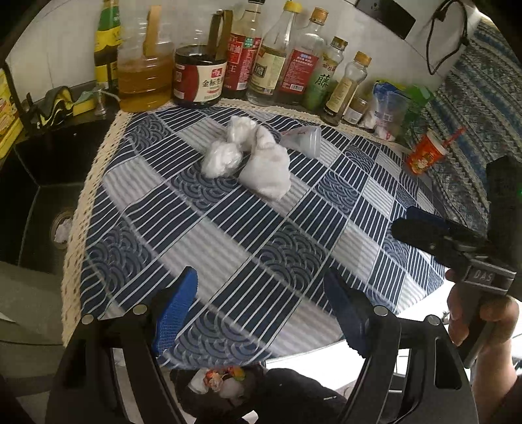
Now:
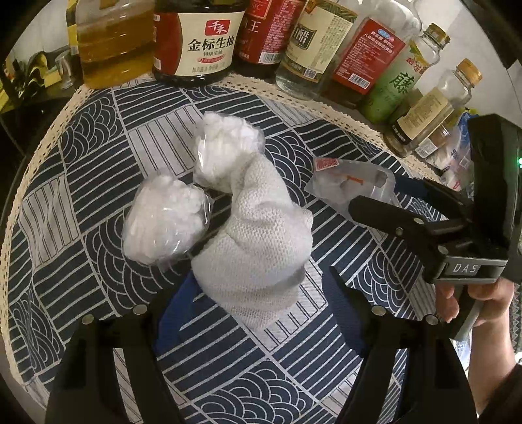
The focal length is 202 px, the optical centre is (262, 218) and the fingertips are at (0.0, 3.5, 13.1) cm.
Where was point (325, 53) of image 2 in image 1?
[274, 77]
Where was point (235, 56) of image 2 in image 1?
[223, 87]
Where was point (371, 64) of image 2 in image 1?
[301, 75]
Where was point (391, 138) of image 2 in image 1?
[325, 116]
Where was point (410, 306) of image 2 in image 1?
[366, 200]
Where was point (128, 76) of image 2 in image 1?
[157, 104]
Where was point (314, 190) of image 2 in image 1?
[284, 145]
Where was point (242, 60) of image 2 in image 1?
[227, 89]
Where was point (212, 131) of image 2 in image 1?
[236, 123]
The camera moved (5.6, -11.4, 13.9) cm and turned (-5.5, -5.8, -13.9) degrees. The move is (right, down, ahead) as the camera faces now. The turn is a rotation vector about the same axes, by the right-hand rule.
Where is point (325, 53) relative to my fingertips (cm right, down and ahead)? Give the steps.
In image 1: (274, 77)
Lens distortion: too large to triangulate
Depth ≈ 15.1 cm
Right of the camera ≈ 6.7 cm
Down from the camera ≈ -17.2 cm
From the fingertips = (right, down, depth) − fingertips = (6.7, -17.2, 15.1) − (0.0, 3.5, 13.1) = (6.7, -20.7, 2.0) cm
If I closed now, would that point be between the fingertips? no
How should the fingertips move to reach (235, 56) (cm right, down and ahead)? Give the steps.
In image 1: (223, 87)
Lens distortion: too large to triangulate
Depth ≈ 19.0 cm
Right of the camera ≈ -3.3 cm
Down from the camera ≈ -20.1 cm
From the fingertips = (right, down, depth) − fingertips = (-3.3, -20.1, 19.0) − (0.0, 3.5, 13.1) = (-3.3, -23.6, 5.9) cm
If I closed now, would that point be between the fingertips? no
